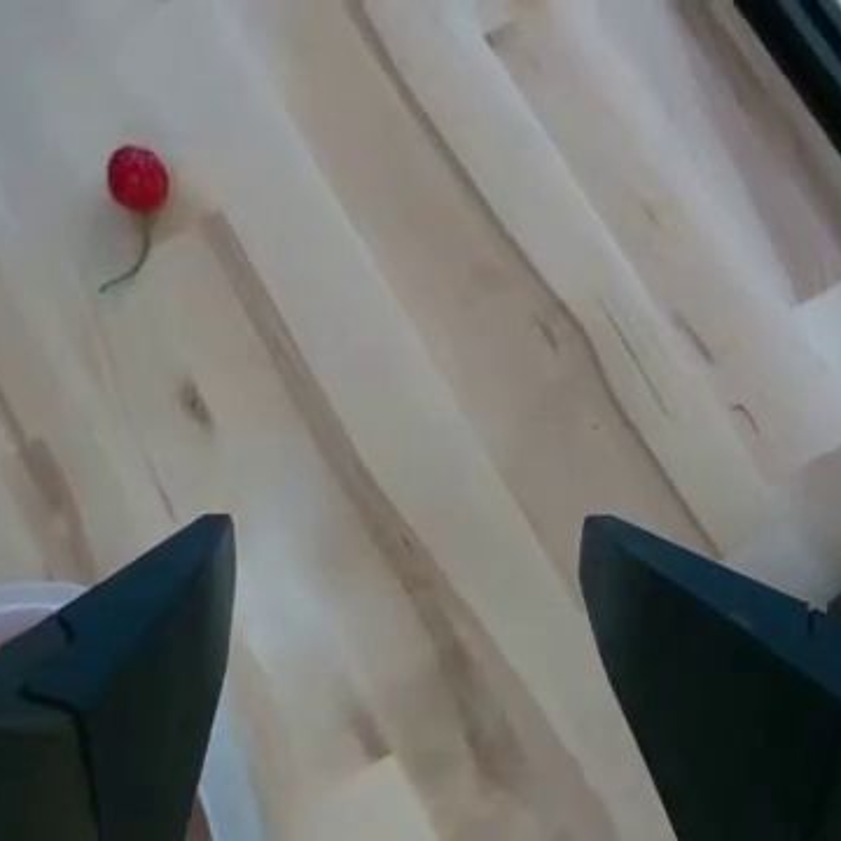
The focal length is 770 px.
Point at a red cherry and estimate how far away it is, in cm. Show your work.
Location: (134, 171)
Opposite edges: (138, 148), (138, 211)
Size in the image = 211 - 148 = 63 px
Actual size ~ 2.5 cm
Distance from the camera = focal length * actual size / size in the image = 770 * 2.5 / 63 = 30.6 cm
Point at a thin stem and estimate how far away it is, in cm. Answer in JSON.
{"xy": [143, 218], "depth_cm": 32.4}
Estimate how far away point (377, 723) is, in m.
0.291
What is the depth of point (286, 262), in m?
0.318
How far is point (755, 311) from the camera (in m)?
0.305
